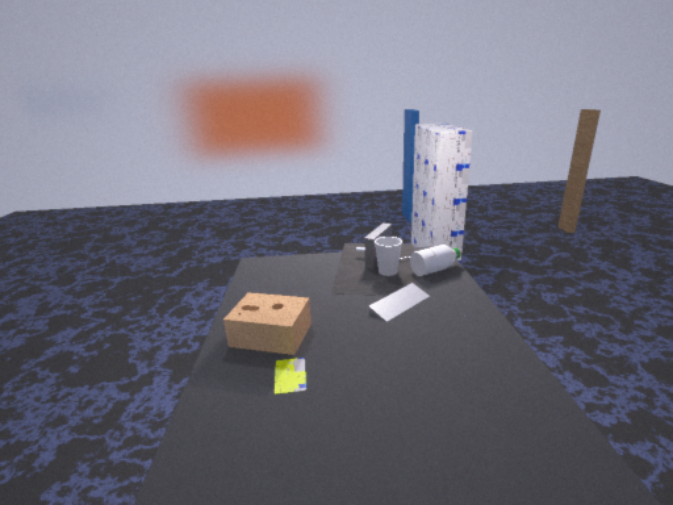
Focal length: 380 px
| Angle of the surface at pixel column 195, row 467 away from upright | 90 degrees |
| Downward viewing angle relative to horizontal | 23 degrees |
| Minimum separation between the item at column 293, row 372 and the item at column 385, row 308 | 8 in |
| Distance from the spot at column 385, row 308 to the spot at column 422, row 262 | 8 in |
